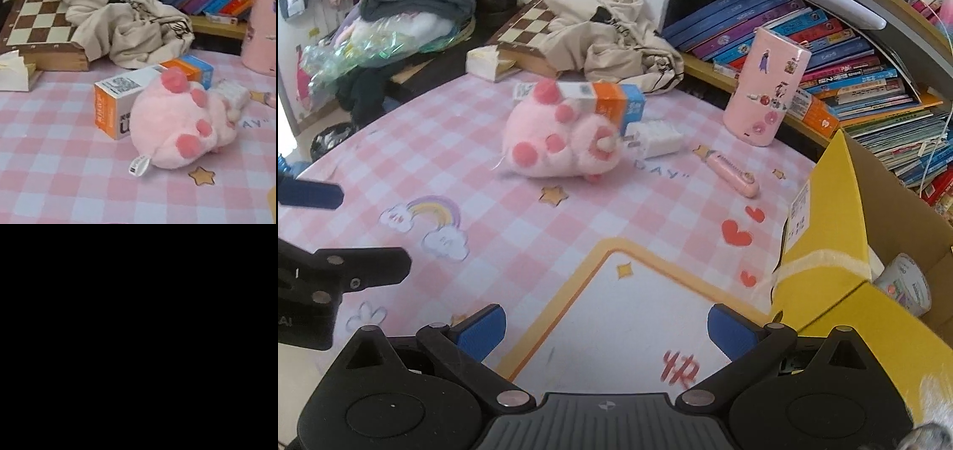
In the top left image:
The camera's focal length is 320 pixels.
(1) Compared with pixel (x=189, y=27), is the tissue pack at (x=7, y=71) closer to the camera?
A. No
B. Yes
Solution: B.
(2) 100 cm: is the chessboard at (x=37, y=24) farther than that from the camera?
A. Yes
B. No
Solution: B.
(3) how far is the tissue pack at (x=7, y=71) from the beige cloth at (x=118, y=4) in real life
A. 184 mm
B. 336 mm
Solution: A.
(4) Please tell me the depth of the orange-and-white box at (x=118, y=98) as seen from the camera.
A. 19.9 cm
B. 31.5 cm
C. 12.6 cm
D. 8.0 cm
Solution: B.
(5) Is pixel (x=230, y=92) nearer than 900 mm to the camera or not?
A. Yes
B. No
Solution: A.
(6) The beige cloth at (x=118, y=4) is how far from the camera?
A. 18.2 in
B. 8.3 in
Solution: A.
